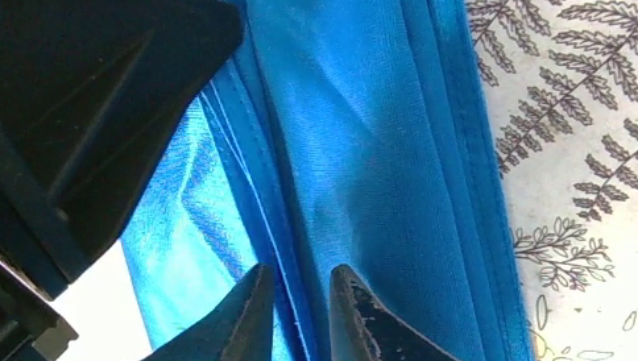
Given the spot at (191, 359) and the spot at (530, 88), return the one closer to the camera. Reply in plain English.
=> Of the spot at (530, 88) and the spot at (191, 359), the one nearer the lens is the spot at (191, 359).
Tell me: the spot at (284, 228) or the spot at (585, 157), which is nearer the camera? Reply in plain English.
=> From the camera's viewpoint, the closer of the spot at (284, 228) and the spot at (585, 157) is the spot at (585, 157).
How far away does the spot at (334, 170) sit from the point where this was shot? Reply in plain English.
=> The camera is separated from the spot at (334, 170) by 15.2 centimetres.
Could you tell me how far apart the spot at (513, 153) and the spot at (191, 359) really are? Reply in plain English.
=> The 3D distance between the spot at (513, 153) and the spot at (191, 359) comes to 8.4 centimetres.
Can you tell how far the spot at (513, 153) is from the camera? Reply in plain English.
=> The range from the camera to the spot at (513, 153) is 12.9 centimetres.
